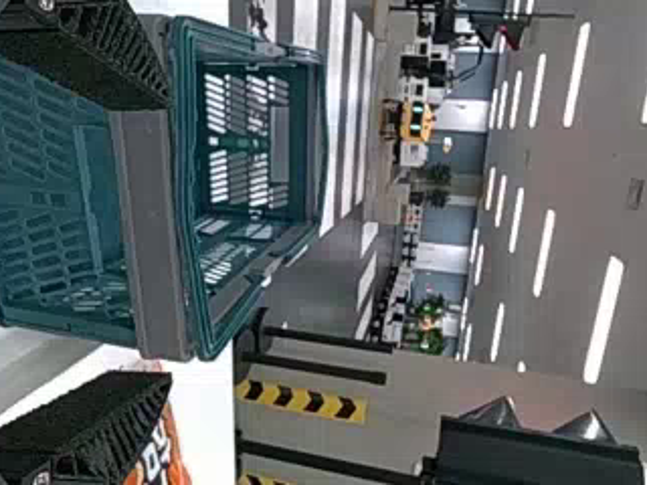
Estimate the distance that separates point column 597, row 350 and the bag at column 174, row 455. Roughly is fine. 431 cm
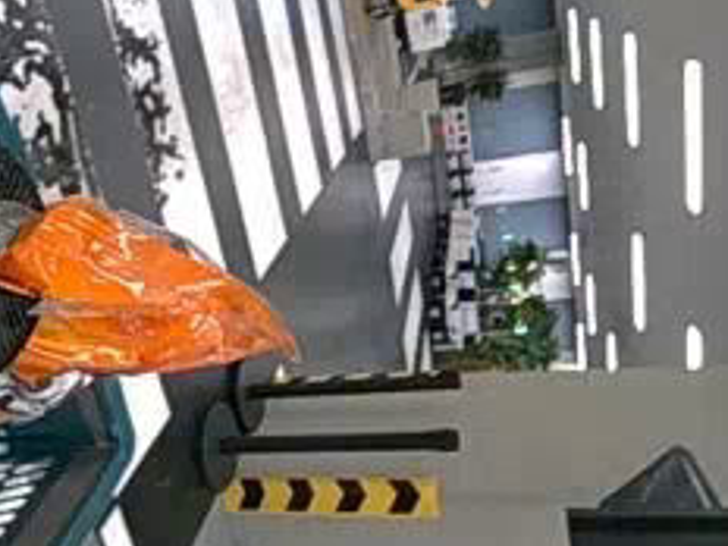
Estimate the distance that separates point column 236, row 497 and point column 400, row 218. Roughly is fine. 558 cm
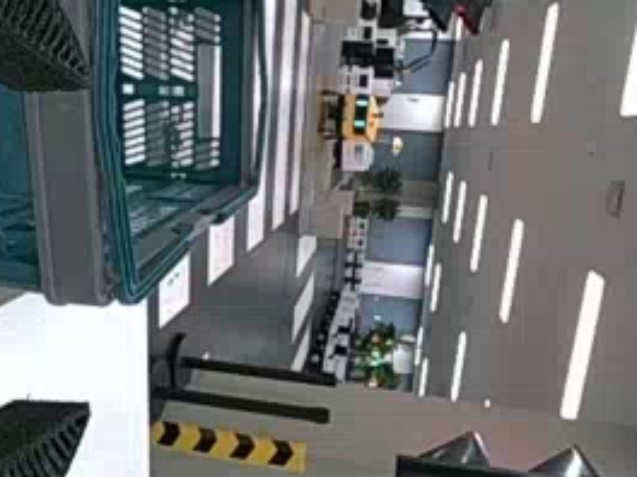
Estimate the distance that separates the crate at column 71, row 201 and point column 630, row 179. Roughly is fine. 412 cm
